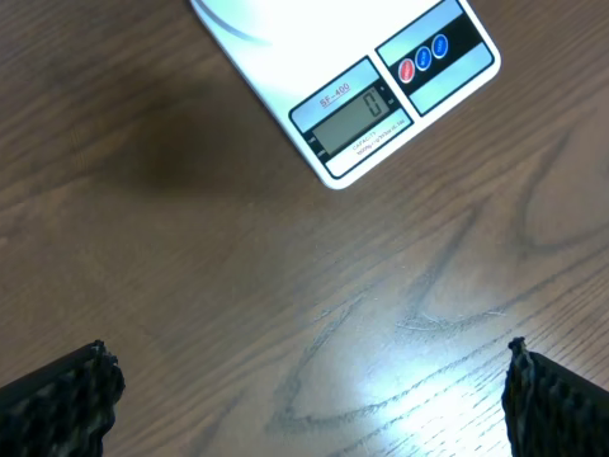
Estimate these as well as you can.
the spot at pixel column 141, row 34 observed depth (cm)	29.4
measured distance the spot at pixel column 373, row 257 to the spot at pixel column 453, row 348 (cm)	8.5
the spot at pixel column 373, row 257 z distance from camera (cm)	28.8
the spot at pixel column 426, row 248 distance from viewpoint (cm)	28.9
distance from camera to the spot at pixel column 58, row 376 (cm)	7.8
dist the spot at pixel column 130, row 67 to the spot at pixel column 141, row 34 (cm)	2.5
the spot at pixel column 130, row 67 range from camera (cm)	29.3
